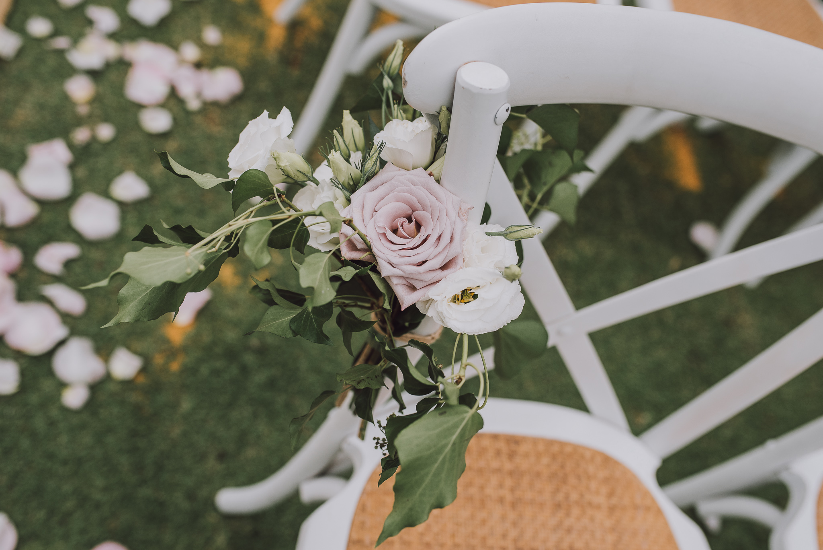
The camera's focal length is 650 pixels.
Does the floral arrangement at pixel <374, 267> fit in 13 inches of space side to side?
a: Yes
b: No
a
What's the pink rose at pixel <407, 229>'s width?
a: 3 inches
b: 1 inch
a
The white lisianthus flower at pixel <473, 301> and the floral arrangement at pixel <374, 267>: distance?
a: 3 inches
b: 5 inches
a
Depth to the pink rose at pixel <407, 229>, please.
a: 24 inches
b: 39 inches
c: 15 inches
c
Range to the green leaf at pixel <430, 464>?
a: 3 inches
b: 14 inches
c: 2 inches
d: 7 inches
b
